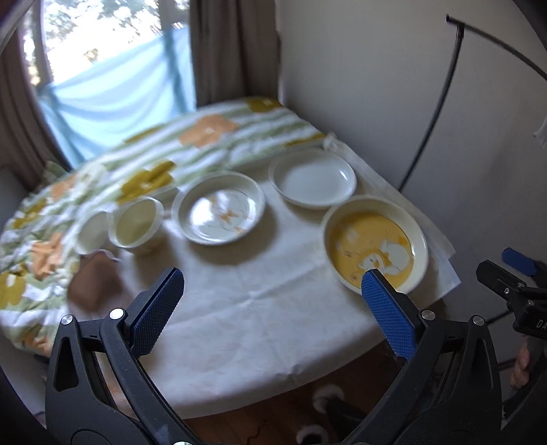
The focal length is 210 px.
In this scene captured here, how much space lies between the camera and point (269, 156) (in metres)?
0.48

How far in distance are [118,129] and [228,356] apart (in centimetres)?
156.2

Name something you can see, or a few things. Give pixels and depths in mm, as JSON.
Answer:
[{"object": "patterned shallow bowl", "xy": [219, 207], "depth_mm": 419}, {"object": "plain white plate", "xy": [313, 178], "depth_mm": 473}, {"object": "yellow-patterned plate", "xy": [374, 245], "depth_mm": 344}, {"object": "blurred cup", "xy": [137, 221], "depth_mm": 362}]

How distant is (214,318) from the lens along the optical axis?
0.28 meters

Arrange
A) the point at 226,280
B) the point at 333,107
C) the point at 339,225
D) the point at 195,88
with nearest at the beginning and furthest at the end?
1. the point at 226,280
2. the point at 339,225
3. the point at 333,107
4. the point at 195,88

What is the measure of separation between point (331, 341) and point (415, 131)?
0.71 metres

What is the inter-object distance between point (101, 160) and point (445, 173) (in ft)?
5.00

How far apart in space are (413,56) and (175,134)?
1.09m

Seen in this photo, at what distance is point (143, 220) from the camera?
1.215 ft

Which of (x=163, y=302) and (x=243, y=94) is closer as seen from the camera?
(x=163, y=302)

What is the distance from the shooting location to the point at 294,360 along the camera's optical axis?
0.24 metres

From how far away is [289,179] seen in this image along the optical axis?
47.1 cm

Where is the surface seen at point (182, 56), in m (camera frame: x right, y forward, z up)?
(-0.618, 1.038, 1.034)

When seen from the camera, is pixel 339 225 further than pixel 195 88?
No

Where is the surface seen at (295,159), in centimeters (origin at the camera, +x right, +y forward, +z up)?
(5.1, 49.5, 12.3)

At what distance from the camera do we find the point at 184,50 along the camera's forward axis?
3.315 ft

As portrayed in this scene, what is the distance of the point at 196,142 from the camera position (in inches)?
35.76

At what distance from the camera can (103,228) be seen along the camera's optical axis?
1.172 ft
